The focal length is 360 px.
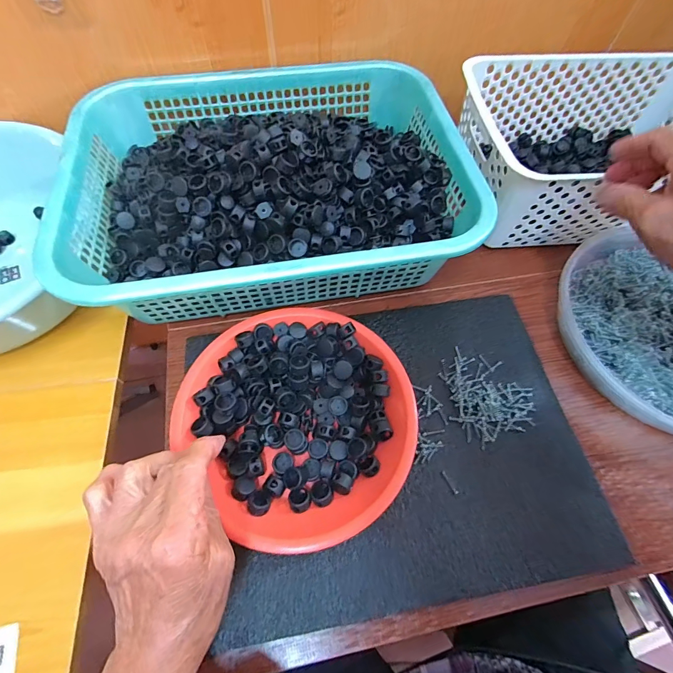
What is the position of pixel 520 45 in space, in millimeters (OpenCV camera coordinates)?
(232, -368, 455)

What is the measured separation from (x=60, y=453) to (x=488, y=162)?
1.713 feet

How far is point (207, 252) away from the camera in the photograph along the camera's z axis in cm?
31.8

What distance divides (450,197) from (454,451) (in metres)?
0.247

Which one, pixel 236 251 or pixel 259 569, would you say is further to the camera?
pixel 236 251

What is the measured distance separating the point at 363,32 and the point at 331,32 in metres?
0.039

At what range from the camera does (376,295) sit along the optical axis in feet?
1.293

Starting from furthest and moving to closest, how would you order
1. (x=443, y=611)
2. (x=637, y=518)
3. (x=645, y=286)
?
(x=645, y=286), (x=637, y=518), (x=443, y=611)

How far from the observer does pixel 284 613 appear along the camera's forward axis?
0.255m

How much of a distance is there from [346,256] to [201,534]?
0.772ft

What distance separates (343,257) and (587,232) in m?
0.288

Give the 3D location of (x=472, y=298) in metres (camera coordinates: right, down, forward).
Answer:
(0.147, -0.041, 0.390)

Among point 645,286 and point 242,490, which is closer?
point 242,490

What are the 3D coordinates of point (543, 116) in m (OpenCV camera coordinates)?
(0.268, -0.285, 0.465)

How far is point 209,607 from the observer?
0.202m

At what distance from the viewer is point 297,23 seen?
398 mm

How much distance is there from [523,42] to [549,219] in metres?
0.259

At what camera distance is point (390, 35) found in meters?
0.428

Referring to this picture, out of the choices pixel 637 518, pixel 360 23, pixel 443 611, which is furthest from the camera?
pixel 360 23

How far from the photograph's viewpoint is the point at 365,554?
0.273 metres

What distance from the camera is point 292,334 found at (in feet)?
1.080

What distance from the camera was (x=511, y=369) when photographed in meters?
0.345

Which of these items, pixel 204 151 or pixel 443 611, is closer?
pixel 443 611
